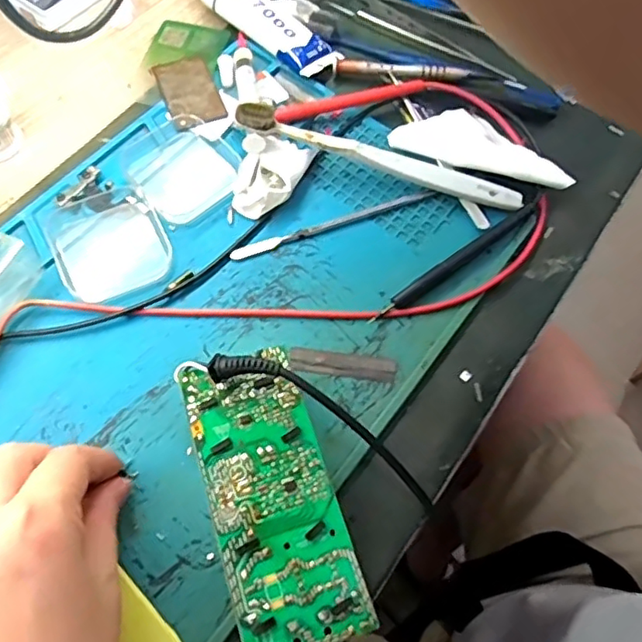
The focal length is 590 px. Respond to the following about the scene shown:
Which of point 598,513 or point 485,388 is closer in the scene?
point 485,388

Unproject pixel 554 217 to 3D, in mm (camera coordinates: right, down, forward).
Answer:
(145, -66, 381)

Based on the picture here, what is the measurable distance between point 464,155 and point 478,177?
1.8 centimetres

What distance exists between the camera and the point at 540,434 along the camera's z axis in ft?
2.052

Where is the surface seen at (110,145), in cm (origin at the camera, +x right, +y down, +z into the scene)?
(-13.9, -11.6, 37.8)

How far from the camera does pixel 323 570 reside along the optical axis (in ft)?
0.870

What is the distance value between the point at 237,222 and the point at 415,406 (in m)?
0.152

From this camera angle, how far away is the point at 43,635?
194 mm

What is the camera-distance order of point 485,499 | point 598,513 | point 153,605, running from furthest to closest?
point 485,499 > point 598,513 > point 153,605

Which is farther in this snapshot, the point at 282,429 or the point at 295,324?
the point at 295,324

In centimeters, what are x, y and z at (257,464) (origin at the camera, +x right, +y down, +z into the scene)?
(-3.1, 6.7, 28.1)

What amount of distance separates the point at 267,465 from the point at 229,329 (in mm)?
85

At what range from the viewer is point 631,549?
535mm

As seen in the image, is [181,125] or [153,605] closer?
[153,605]

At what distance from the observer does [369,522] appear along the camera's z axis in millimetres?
301

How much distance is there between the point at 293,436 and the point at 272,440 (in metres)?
0.010

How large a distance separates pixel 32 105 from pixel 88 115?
1.64 inches

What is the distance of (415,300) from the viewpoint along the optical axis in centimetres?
34.7

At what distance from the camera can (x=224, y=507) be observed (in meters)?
0.272

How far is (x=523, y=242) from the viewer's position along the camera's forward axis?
0.373 meters

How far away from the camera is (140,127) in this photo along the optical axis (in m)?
0.383

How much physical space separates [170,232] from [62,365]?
0.100 meters

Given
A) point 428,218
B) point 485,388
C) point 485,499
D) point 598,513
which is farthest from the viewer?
point 485,499
